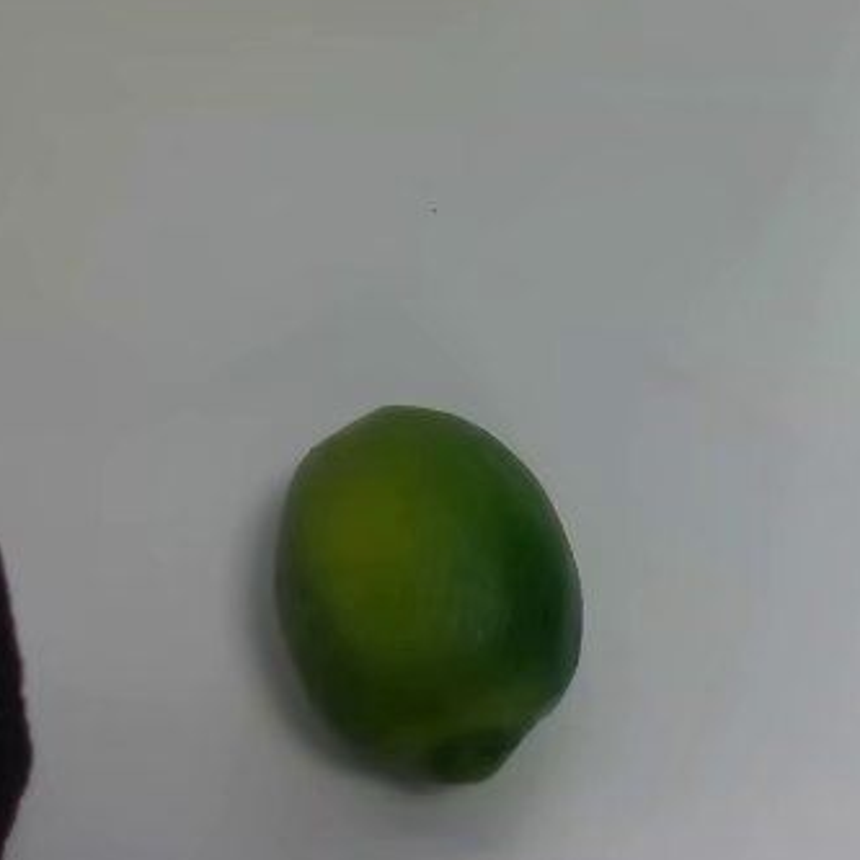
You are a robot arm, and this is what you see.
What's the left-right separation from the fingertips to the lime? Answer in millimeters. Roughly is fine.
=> left 46 mm
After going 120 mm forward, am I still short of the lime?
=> yep
